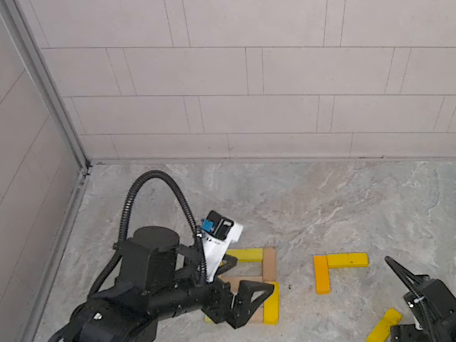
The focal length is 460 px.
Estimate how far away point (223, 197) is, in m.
1.150
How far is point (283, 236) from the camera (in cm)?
107.4
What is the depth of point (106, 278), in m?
0.569
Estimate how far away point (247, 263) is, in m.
1.023
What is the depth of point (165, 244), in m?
0.554
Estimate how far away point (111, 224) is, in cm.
109.7
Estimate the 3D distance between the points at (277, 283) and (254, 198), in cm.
25.1
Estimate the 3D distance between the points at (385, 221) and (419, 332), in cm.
37.8
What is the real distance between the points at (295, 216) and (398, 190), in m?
0.275
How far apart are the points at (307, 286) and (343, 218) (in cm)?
21.1
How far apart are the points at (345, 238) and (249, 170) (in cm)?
31.9
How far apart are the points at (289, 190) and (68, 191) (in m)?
0.583
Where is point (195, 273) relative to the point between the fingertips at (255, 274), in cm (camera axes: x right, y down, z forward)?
-7.8, -1.6, -8.6
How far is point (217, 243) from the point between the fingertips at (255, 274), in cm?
12.2
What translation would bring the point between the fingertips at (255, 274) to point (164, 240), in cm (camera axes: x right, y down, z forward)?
-10.1, -6.9, -16.0
